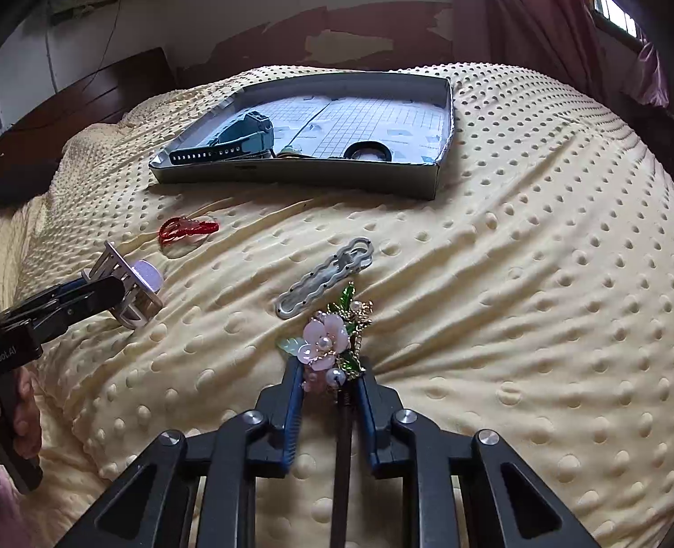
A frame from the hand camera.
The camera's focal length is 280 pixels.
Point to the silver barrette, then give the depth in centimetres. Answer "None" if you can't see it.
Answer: (328, 278), 13 centimeters
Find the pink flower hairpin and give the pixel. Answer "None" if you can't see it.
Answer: (326, 342)
